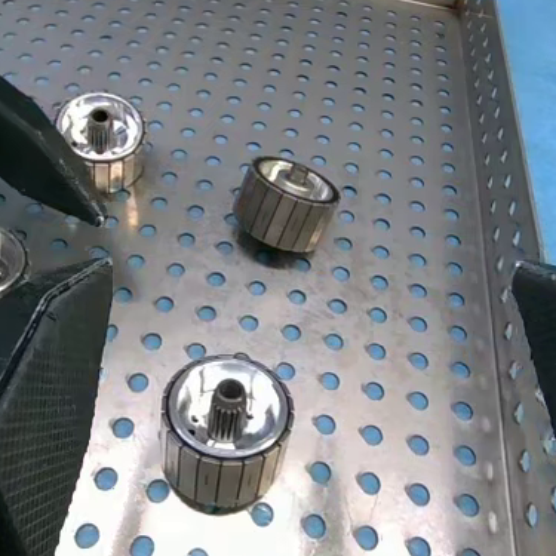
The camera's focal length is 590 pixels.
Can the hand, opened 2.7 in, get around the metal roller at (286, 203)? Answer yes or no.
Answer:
yes
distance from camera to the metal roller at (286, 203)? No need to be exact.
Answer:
8 in
